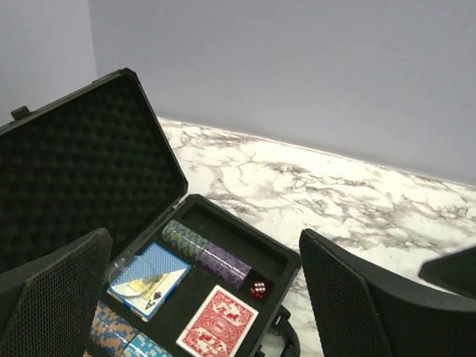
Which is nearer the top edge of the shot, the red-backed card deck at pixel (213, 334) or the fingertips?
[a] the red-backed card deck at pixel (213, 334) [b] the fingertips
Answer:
b
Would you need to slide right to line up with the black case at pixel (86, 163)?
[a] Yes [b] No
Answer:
b
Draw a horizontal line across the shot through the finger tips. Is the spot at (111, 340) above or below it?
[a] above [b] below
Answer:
b
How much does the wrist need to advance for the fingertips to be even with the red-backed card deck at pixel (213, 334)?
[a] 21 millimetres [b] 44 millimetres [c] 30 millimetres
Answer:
b
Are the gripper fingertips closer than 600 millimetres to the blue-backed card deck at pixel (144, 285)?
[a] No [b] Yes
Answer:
b
